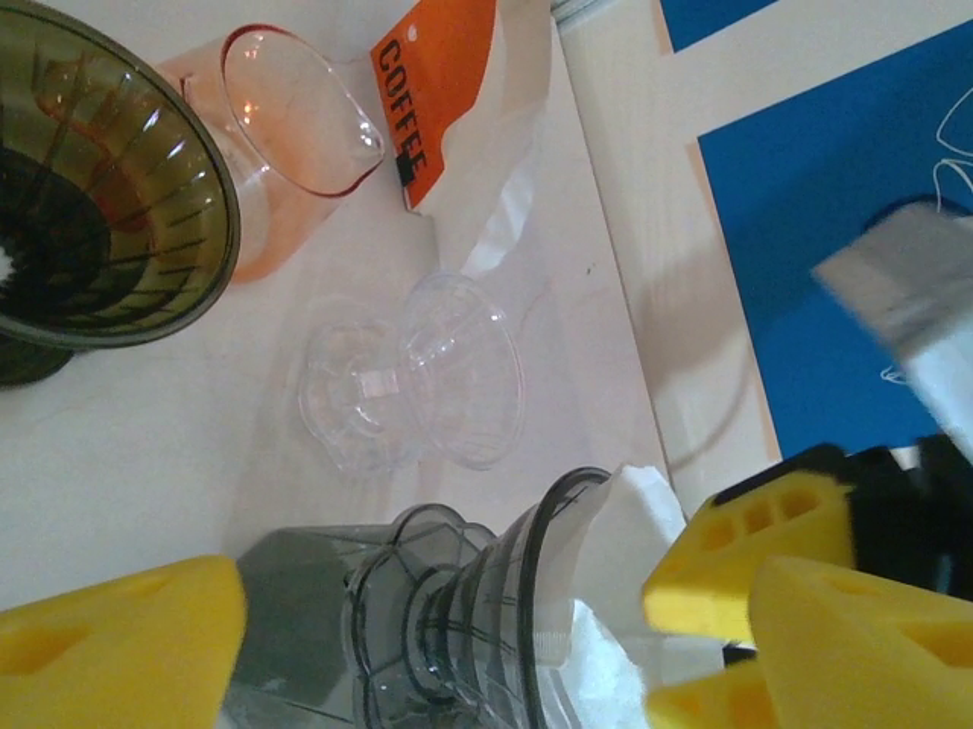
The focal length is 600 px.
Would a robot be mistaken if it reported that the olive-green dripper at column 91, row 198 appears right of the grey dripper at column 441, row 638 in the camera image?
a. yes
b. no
a. yes
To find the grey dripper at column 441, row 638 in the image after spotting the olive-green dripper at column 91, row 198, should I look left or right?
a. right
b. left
a. right
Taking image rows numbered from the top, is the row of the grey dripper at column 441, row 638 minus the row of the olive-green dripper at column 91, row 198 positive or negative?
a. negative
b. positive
b. positive
